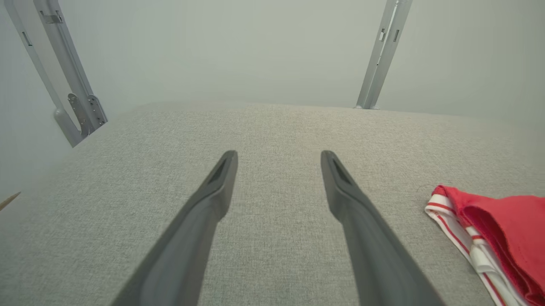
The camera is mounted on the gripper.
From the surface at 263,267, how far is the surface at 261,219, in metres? They're about 0.045 meters apart.
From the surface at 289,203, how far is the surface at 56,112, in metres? They're about 0.808 meters apart.
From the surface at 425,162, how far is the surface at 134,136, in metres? They're about 0.438 meters apart.
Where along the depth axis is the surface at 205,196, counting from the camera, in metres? It's roughly 0.076 meters from the lens.
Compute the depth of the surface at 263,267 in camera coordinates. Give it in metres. 0.172 meters from the camera.
